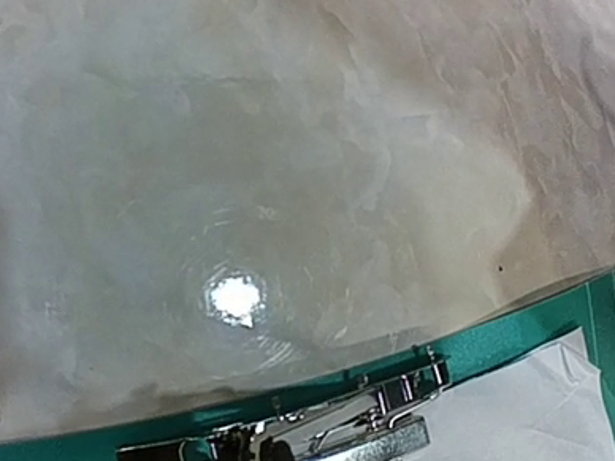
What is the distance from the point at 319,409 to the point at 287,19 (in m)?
0.113

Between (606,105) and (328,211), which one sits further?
(606,105)

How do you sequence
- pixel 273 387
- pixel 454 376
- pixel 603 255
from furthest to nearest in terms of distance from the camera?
1. pixel 603 255
2. pixel 454 376
3. pixel 273 387

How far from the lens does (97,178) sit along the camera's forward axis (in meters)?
0.129

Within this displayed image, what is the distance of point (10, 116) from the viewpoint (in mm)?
122

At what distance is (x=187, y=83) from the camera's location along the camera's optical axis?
141 millimetres

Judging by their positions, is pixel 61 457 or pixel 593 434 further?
pixel 593 434

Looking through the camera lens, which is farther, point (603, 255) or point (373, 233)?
point (603, 255)

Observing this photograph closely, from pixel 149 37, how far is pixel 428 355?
0.403 feet

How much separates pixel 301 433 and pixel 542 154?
0.130 m

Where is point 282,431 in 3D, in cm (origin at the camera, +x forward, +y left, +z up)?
(13.8, 0.6, -5.4)

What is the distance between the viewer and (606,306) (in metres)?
0.192

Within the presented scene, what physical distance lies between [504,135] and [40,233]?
0.499ft

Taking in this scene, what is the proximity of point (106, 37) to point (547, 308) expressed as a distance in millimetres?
168

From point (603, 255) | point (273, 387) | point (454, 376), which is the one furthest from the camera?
point (603, 255)

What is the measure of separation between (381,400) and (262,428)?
3.5 cm

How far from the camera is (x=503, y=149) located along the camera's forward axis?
0.592 feet

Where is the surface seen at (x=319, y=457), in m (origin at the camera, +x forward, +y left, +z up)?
(0.140, -0.004, -0.062)

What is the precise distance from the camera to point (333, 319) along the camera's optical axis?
14.9 centimetres

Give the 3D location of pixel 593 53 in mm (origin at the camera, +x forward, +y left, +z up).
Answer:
(211, -130, 76)

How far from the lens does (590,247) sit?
0.193 meters

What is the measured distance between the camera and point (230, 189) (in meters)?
0.142

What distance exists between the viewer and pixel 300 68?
0.505 feet
